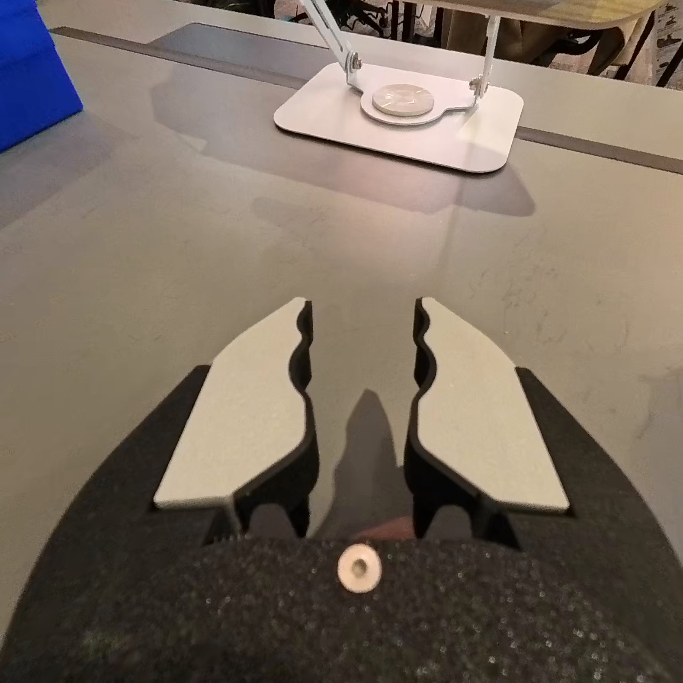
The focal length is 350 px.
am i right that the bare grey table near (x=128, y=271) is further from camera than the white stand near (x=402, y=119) no
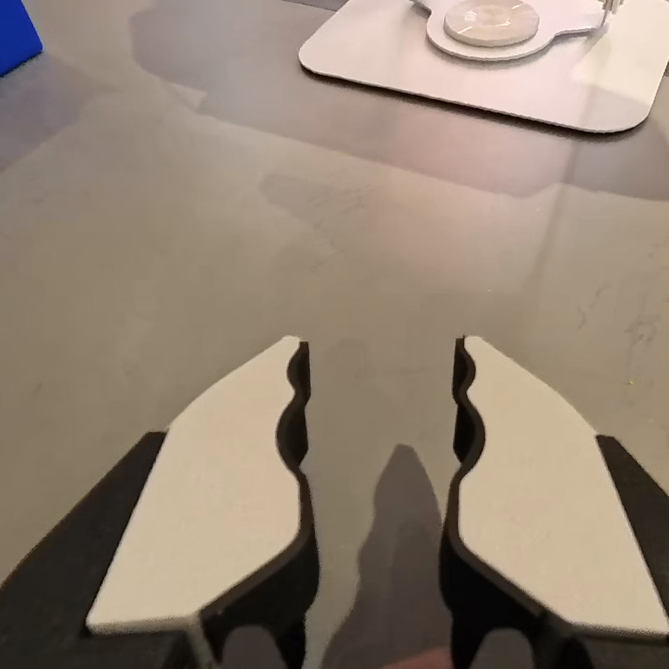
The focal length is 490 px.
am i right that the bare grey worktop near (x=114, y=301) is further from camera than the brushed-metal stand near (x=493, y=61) no
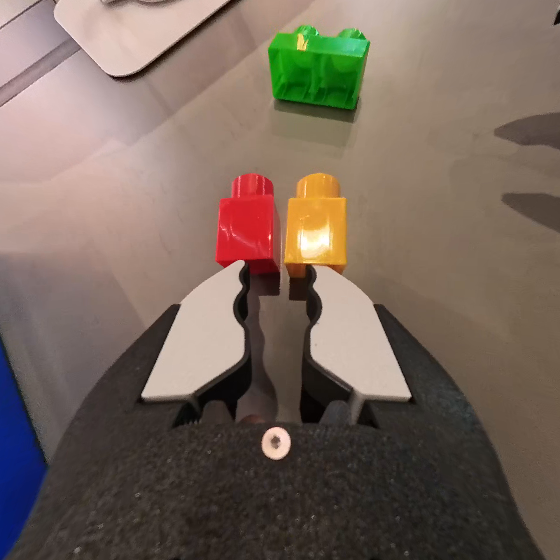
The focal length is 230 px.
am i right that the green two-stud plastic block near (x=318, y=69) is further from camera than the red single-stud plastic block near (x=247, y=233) yes
